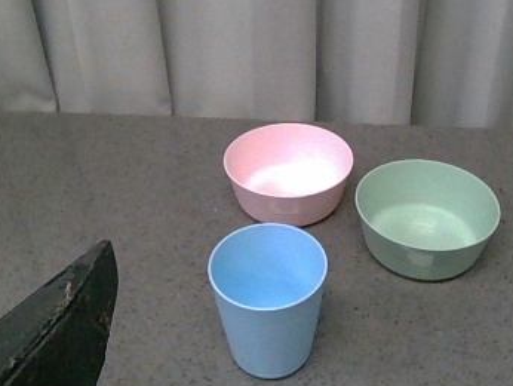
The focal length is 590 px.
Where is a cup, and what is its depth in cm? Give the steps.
Pixel: (266, 266)
Edge pixels: (248, 372), (275, 225)
Span in pixels = √((275 - 248)² + (372 - 225)²) = 149 px
Actual span ≈ 10.0 cm
Depth = focal length · actual span / span in pixels = 590 · 10.0 / 149 = 39.6 cm
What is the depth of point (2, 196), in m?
0.58
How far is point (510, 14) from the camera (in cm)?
63.7
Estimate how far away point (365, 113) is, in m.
0.71
